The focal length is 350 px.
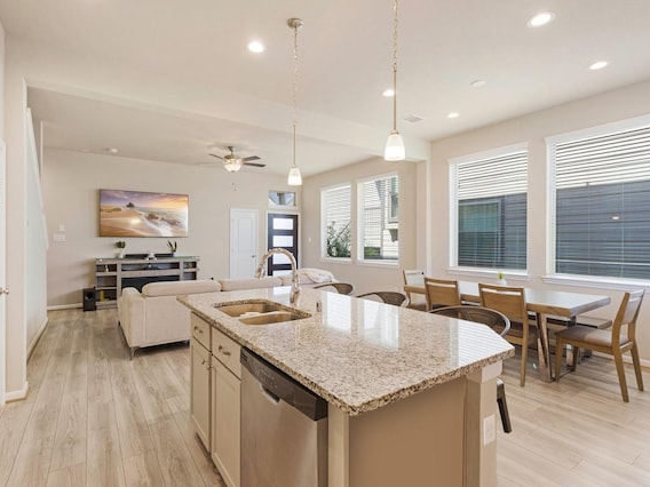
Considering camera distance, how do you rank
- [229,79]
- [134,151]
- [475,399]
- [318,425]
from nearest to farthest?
[318,425]
[475,399]
[229,79]
[134,151]

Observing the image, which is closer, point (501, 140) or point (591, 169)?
point (591, 169)

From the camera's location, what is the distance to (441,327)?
1.78m

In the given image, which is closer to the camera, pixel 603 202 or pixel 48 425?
pixel 48 425

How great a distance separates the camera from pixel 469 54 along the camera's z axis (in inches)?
127

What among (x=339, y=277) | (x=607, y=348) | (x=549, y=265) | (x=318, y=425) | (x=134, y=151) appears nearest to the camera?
(x=318, y=425)

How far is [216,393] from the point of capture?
1920 millimetres

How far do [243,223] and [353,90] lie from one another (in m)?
5.12

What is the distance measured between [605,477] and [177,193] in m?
7.67

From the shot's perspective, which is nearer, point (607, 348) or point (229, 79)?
point (607, 348)

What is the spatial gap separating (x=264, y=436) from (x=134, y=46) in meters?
3.36

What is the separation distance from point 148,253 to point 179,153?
7.08 feet

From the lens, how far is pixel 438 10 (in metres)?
2.62

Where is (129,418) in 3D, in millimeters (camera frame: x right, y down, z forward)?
(-1444, 1299, 2603)

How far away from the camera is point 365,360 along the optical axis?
4.20ft

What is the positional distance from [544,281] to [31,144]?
21.0 feet

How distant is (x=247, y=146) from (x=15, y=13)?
135 inches

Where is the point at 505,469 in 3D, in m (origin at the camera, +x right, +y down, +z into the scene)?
(1.04, 1.31, 2.05)

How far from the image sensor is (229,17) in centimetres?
271

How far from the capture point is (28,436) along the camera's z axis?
7.80 feet

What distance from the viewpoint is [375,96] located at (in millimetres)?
4164

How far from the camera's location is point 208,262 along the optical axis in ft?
26.0

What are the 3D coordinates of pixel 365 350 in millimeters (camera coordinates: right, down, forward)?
(160, 424, 1402)
